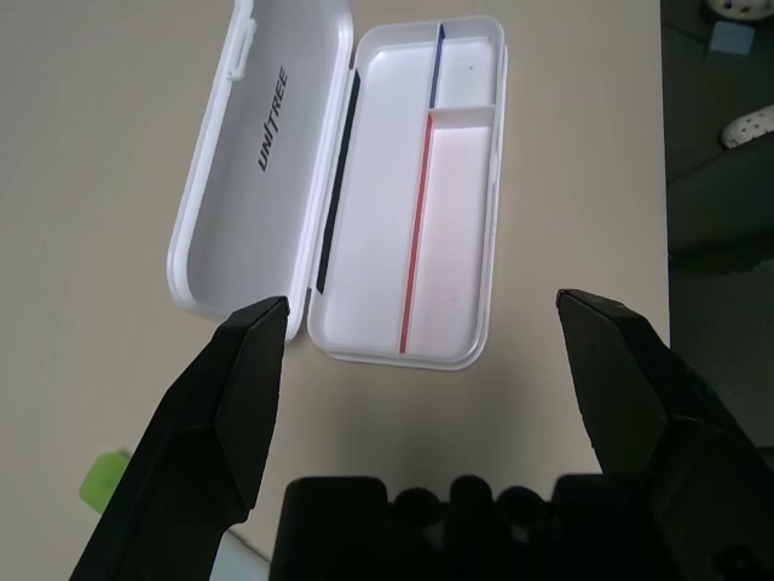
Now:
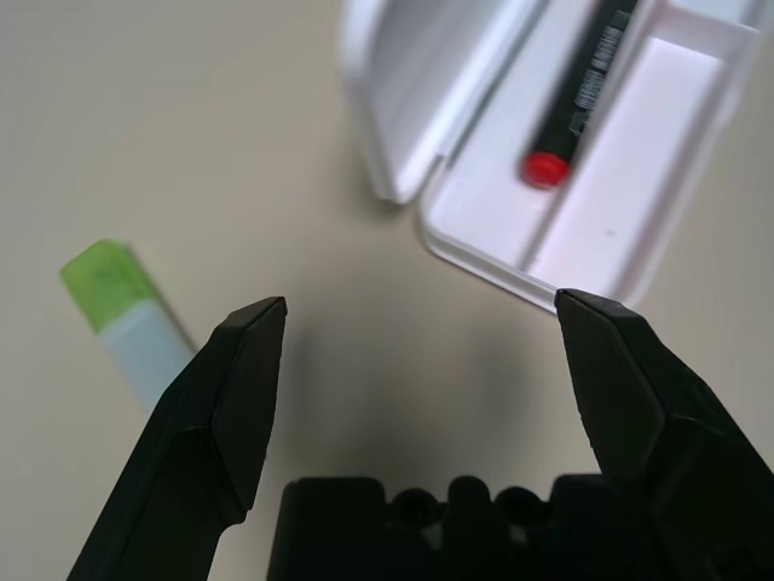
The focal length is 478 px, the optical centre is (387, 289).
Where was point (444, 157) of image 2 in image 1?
[312, 289]
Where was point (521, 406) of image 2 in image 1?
[441, 453]
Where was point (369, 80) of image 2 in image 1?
[211, 297]
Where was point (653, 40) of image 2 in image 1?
[435, 132]
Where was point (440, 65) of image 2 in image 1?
[276, 236]
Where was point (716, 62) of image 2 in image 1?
[484, 129]
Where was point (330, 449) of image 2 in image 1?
hidden
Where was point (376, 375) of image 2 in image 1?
[329, 474]
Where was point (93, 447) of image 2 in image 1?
out of view
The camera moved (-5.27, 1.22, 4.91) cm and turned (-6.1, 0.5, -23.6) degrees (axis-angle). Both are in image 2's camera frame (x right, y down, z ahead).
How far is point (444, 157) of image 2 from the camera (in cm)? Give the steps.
Same point in image 1: (312, 289)
Lens distortion: small
Corrected for the turn = (312, 289) rotated by (6.1, -0.5, 23.6) degrees = (324, 208)
Shift in x = 324 − 444 = -120 px
Pixels from centre = 324 − 387 = -63 px
Depth = (focal length × move right − pixels from centre × move ahead) ÷ shift = (478 × (-5.27) − (-63) × 4.91) ÷ (-120) = (-2519.06 − (-309.33)) ÷ (-120) = -2209.73 ÷ (-120) = 18.4 cm
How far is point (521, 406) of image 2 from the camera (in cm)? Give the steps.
Same point in image 1: (441, 453)
Lens distortion: small
Corrected for the turn = (441, 453) rotated by (6.1, -0.5, 23.6) degrees = (377, 406)
Shift in x = 377 − 521 = -144 px
Pixels from centre = 377 − 387 = -10 px
Depth = (focal length × move right − pixels from centre × move ahead) ÷ shift = (478 × (-5.27) − (-10) × 4.91) ÷ (-144) = (-2519.06 − (-49.1)) ÷ (-144) = -2469.96 ÷ (-144) = 17.2 cm
